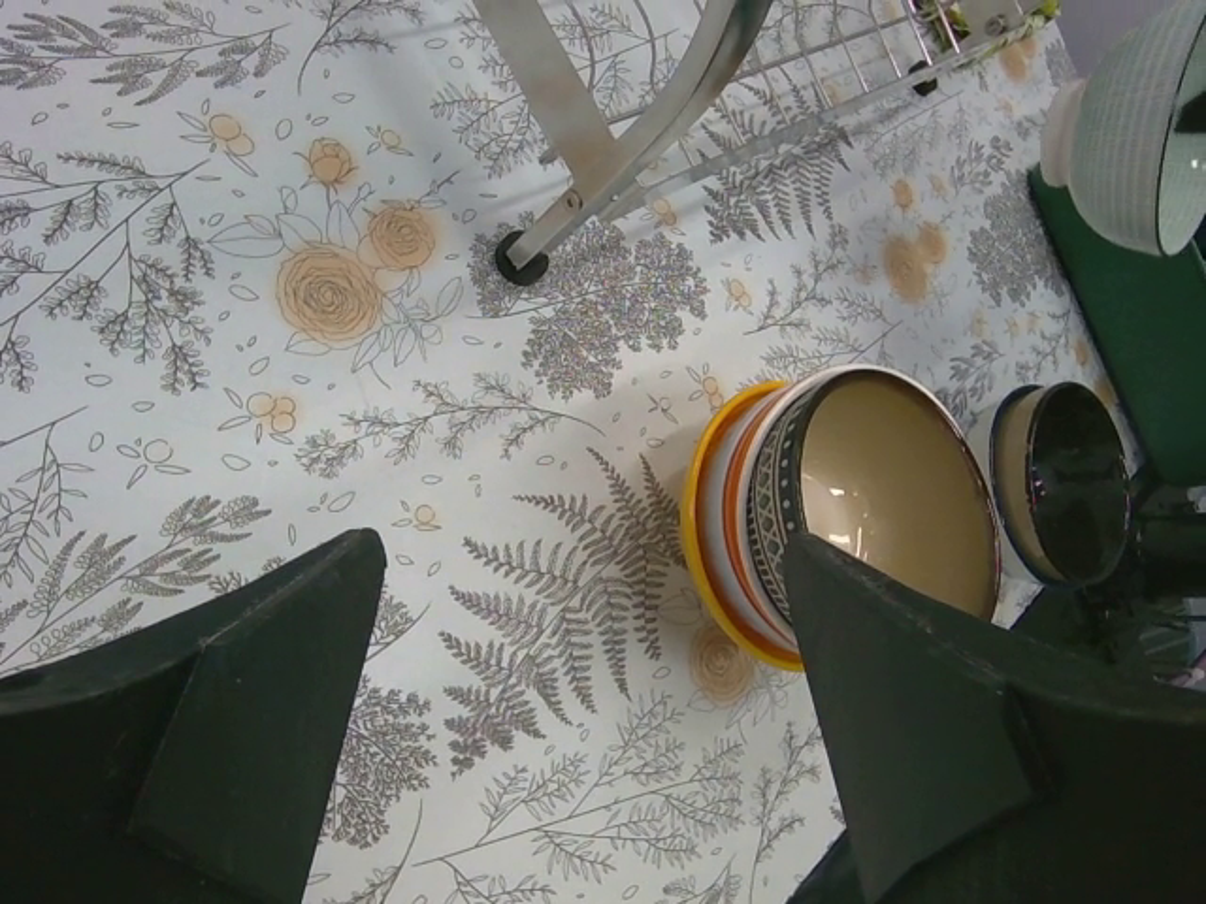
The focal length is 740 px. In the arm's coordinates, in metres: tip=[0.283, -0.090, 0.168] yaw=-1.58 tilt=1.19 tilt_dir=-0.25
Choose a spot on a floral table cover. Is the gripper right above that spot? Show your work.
Floral table cover: at (270, 349)
Going straight down, the gripper lands at: (380, 589)
Error right in the image ≈ -0.048 m
Error up in the image ≈ 0.085 m
Image right, in the arm's axes = (cos(yaw), sin(yaw)) = (cos(-1.58), sin(-1.58)) = (-0.009, -1.000)
Image up, in the arm's axes = (-sin(yaw), cos(yaw)) = (1.000, -0.009)
Move = error right * image right + error up * image up = -0.048 * (-0.009, -1.000) + 0.085 * (1.000, -0.009) = (0.085, 0.047) m
Goal = tip + move = (0.283, -0.090) + (0.085, 0.047) = (0.368, -0.043) m
Distance to move = sqrt(0.085^2 + 0.047^2) = 0.097 m
Lined up (within 0.02 m)? 0.097 >= 0.02, so no
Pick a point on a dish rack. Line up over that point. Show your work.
Dish rack: at (811, 61)
Going straight down, the gripper lands at: (380, 589)
Error right in the image ≈ 0.242 m
Error up in the image ≈ 0.339 m
Image right, in the arm's axes = (cos(yaw), sin(yaw)) = (cos(-1.58), sin(-1.58)) = (-0.009, -1.000)
Image up, in the arm's axes = (-sin(yaw), cos(yaw)) = (1.000, -0.009)
Move = error right * image right + error up * image up = 0.242 * (-0.009, -1.000) + 0.339 * (1.000, -0.009) = (0.337, -0.245) m
Goal = tip + move = (0.283, -0.090) + (0.337, -0.245) = (0.620, -0.335) m
Distance to move = sqrt(0.337^2 + (-0.245)^2) = 0.417 m
Lined up already (within 0.02 m)? 0.417 >= 0.02, so no
